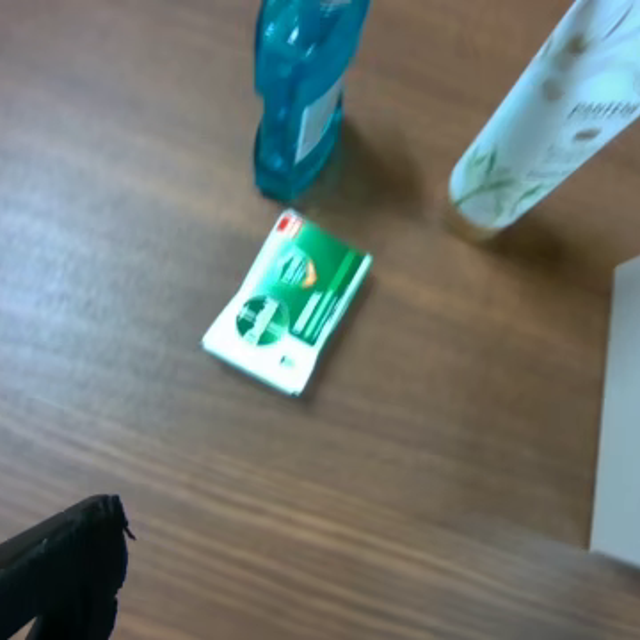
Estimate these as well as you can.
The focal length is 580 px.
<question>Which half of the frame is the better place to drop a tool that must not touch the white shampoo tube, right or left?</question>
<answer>left</answer>
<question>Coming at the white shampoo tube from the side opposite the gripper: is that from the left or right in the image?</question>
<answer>right</answer>
